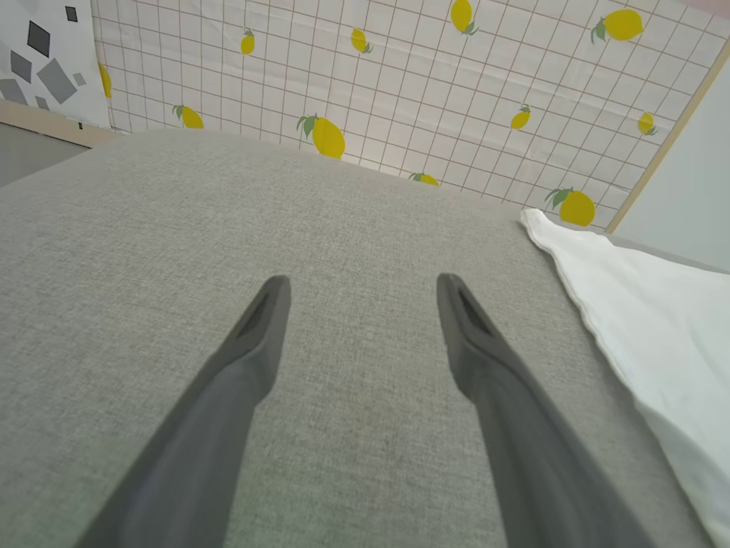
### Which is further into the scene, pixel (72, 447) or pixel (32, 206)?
pixel (32, 206)

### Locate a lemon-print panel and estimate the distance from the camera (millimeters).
(396, 61), 723 millimetres

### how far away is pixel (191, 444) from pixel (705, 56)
~956 millimetres

